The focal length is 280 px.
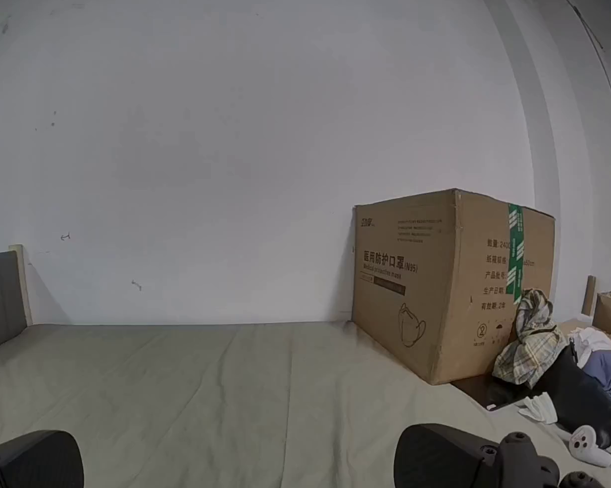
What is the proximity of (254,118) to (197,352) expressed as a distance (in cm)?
93.2

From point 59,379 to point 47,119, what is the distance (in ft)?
3.816

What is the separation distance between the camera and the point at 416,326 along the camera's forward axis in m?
0.767

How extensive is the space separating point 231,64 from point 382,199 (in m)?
0.883

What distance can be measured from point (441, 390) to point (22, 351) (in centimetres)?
130.5

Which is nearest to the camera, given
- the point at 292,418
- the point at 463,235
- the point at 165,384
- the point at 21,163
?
the point at 292,418

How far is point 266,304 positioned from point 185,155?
2.291 feet

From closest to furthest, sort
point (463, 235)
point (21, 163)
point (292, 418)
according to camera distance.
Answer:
point (292, 418) → point (463, 235) → point (21, 163)

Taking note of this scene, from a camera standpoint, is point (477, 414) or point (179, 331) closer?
point (477, 414)

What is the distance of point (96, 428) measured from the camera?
1.133 feet

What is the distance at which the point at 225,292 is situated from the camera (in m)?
1.096

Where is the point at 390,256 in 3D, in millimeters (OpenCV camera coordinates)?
(288, 36, 938)

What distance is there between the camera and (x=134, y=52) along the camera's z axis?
3.116 ft

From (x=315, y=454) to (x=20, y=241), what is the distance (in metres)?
1.433

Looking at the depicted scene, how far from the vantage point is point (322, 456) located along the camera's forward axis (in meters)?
0.380

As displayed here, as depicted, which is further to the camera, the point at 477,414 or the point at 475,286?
the point at 475,286

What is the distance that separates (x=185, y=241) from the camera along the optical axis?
105.1 centimetres

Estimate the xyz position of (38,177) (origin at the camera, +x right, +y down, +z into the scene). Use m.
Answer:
(-1.142, -0.364, 0.852)

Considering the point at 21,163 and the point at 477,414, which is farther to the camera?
the point at 21,163

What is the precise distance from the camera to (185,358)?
2.370 ft

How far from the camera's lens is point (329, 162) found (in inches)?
46.93

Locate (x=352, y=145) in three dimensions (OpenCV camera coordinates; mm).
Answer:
(215, -432, 1215)

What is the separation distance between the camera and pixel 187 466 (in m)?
0.315
